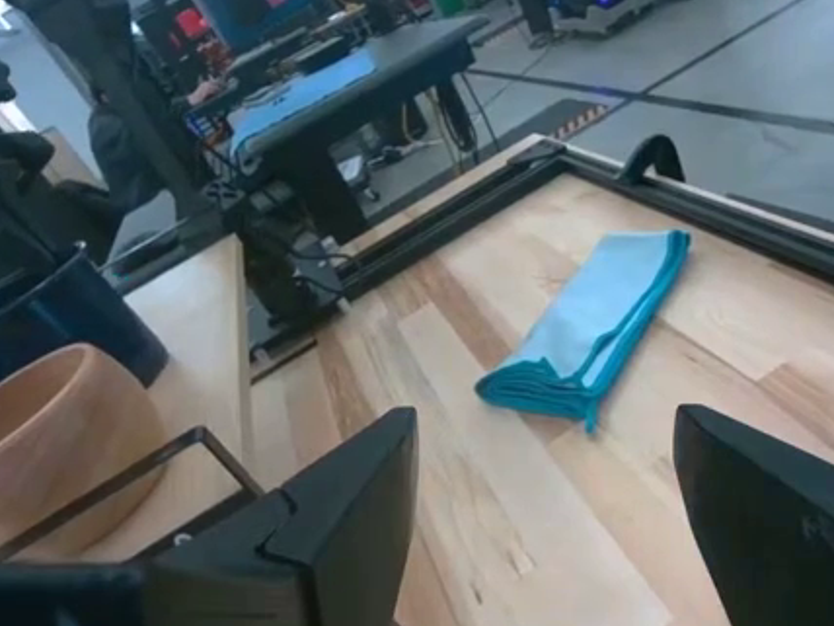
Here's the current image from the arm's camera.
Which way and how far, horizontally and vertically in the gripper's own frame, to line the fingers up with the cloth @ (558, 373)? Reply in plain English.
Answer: The alignment correction needed for the cloth @ (558, 373) in the gripper frame is 4.2cm to the right and 14.1cm down.
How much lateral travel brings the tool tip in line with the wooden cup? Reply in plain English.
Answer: The arm's lateral step to align the jaws with the wooden cup is 19.1cm to the left.
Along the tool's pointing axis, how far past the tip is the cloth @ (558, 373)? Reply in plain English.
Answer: Only counting the approach direction, the cloth @ (558, 373) is forward of the fingertip plane by 32.0cm.
